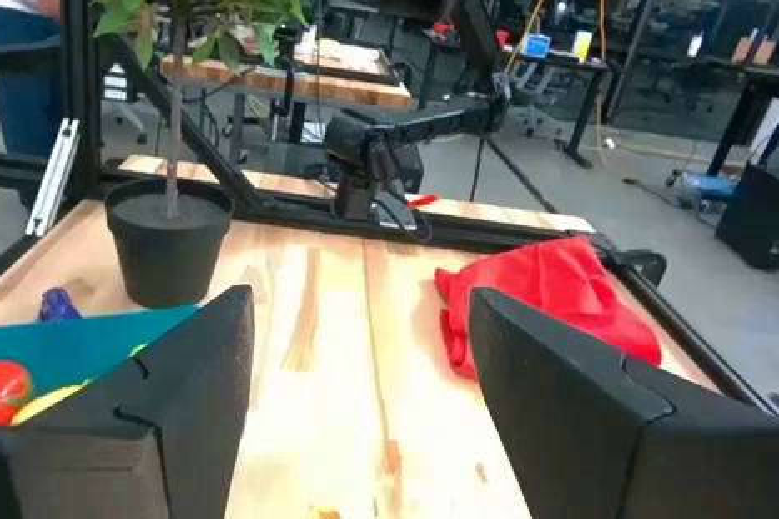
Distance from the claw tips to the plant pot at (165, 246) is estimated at 40 centimeters.
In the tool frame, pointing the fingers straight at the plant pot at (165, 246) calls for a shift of 15 centimeters to the left and 14 centimeters down.
